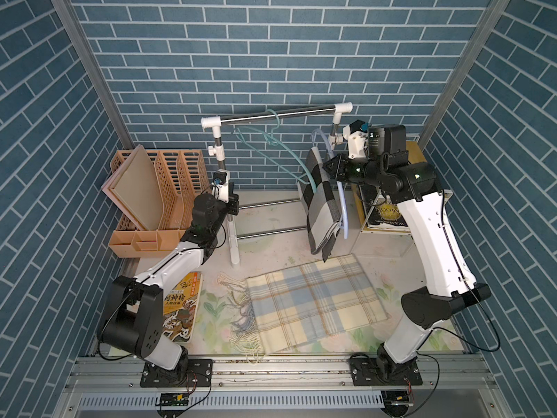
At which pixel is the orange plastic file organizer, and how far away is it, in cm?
(173, 186), 113.0 cm
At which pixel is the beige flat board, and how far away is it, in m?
(140, 192), 0.969 m
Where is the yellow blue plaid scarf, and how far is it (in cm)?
(303, 303), 87.9 cm
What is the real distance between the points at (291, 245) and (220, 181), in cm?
46.8
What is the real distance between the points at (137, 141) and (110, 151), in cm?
12.9
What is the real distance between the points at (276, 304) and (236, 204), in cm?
38.0
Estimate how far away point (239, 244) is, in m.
1.032
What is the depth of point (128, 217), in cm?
91.6
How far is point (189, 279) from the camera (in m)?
0.916
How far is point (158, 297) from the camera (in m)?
0.450
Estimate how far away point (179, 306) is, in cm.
86.7
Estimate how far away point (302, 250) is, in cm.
103.4
